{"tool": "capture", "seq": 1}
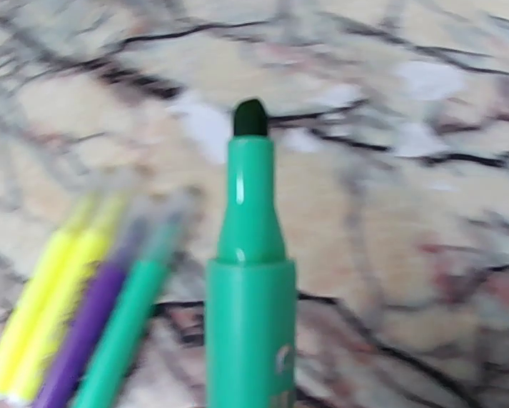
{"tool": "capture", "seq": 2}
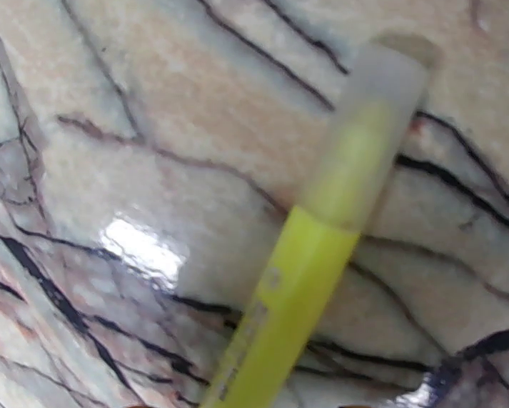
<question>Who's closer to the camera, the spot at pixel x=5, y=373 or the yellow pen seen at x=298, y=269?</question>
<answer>The yellow pen seen at x=298, y=269.</answer>
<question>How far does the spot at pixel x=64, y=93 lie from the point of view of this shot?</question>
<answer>Around 11.0 centimetres.</answer>
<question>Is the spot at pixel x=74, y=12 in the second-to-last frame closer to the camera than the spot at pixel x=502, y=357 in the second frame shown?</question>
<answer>No.</answer>
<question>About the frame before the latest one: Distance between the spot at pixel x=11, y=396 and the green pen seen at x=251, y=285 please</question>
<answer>Around 19.1 centimetres.</answer>
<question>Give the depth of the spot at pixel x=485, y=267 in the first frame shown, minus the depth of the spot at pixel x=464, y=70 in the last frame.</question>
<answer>9.7 centimetres.</answer>
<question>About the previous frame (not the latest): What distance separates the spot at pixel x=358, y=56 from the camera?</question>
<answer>Around 23.8 centimetres.</answer>
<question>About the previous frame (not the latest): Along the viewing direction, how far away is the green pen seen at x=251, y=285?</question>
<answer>Around 6.8 centimetres.</answer>
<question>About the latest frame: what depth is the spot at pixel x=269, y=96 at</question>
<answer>Around 10.2 centimetres.</answer>
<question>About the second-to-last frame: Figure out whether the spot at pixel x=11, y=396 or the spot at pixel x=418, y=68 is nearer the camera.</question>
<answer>The spot at pixel x=11, y=396.</answer>
